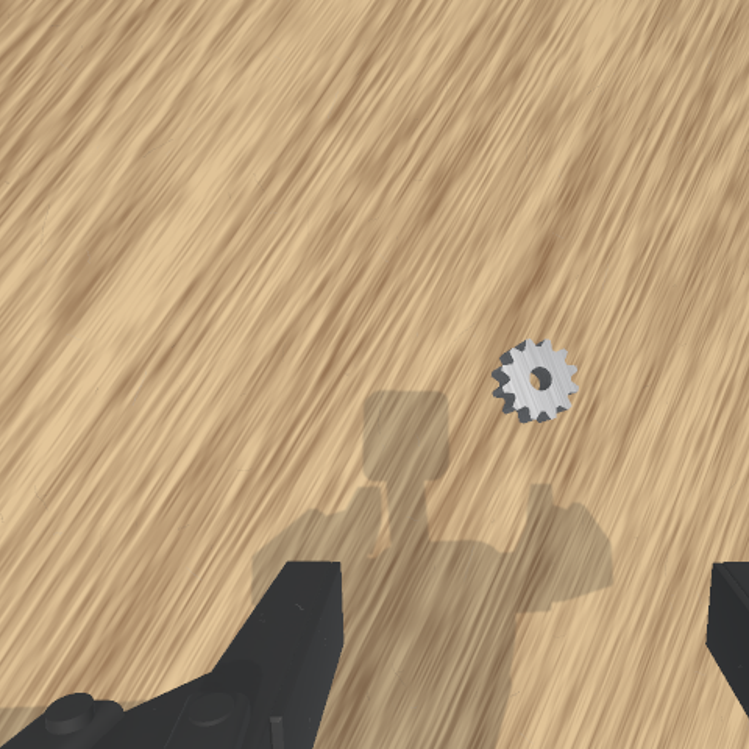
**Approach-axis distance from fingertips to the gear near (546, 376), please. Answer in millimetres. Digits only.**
194

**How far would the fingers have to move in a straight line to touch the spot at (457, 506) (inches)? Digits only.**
7.1

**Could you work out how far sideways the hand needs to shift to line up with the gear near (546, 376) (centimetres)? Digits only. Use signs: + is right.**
2.6

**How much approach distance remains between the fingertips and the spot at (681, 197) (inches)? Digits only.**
10.3

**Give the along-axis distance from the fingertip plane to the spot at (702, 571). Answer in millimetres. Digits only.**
190

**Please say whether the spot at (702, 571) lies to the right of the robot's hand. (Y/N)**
Y

